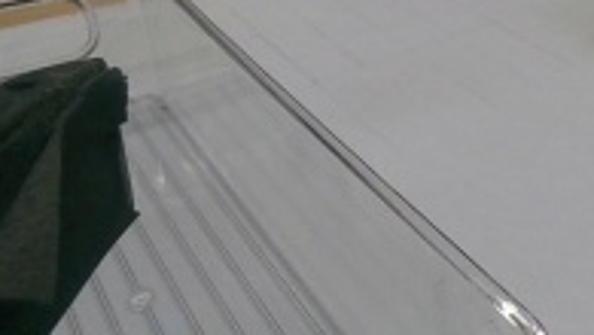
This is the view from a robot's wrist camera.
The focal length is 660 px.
(1) What's the camera depth reading for the point at (412,59)?
Solution: Maybe 34.0cm.
(2) What's the camera depth reading for the tray near (233,263)?
Solution: Maybe 23.3cm.
(3) What's the camera depth reading for the point at (397,181)?
Solution: Maybe 26.2cm.
